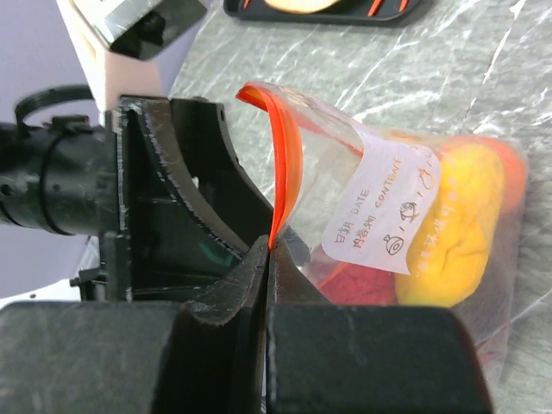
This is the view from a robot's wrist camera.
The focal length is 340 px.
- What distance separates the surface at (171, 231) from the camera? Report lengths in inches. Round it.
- roughly 6 in
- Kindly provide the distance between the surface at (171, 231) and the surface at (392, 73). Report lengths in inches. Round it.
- roughly 14 in
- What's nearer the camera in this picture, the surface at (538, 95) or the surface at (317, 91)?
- the surface at (538, 95)
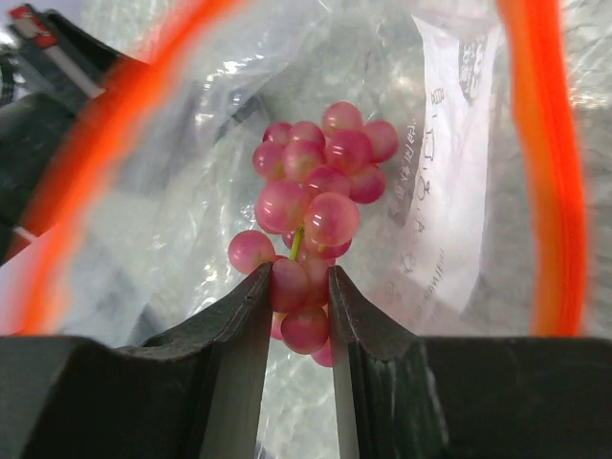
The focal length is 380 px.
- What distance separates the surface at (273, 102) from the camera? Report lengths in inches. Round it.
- roughly 10 in
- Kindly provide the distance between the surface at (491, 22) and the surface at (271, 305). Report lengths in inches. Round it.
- roughly 6 in
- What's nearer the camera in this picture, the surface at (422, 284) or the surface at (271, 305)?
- the surface at (271, 305)
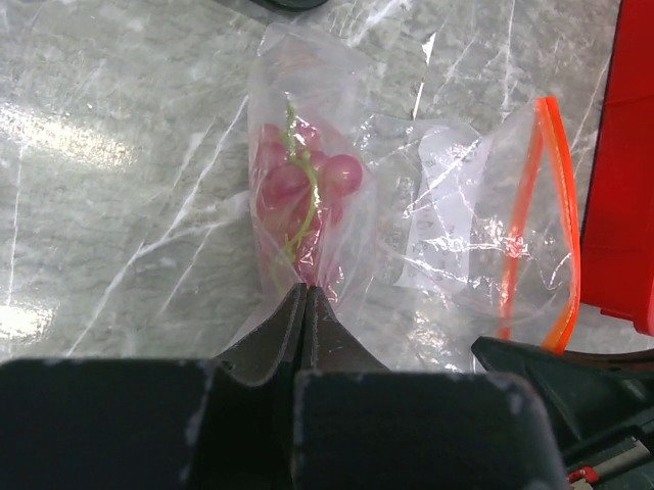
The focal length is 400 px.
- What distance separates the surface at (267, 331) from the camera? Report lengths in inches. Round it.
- roughly 4 in
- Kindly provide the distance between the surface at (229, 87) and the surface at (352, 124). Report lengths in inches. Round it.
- roughly 3 in
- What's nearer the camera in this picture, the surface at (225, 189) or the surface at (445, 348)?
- the surface at (225, 189)
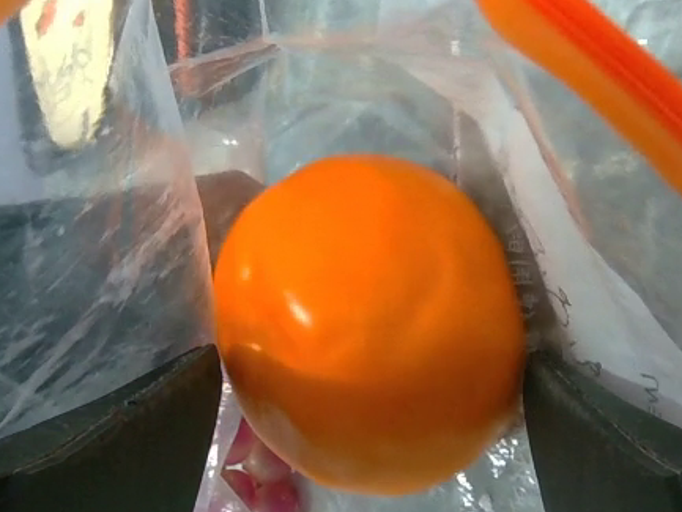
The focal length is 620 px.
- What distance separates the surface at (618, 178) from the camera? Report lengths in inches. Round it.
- roughly 5 in
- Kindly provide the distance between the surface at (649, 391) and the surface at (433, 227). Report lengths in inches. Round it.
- roughly 2 in
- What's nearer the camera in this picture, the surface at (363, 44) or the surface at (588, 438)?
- the surface at (588, 438)
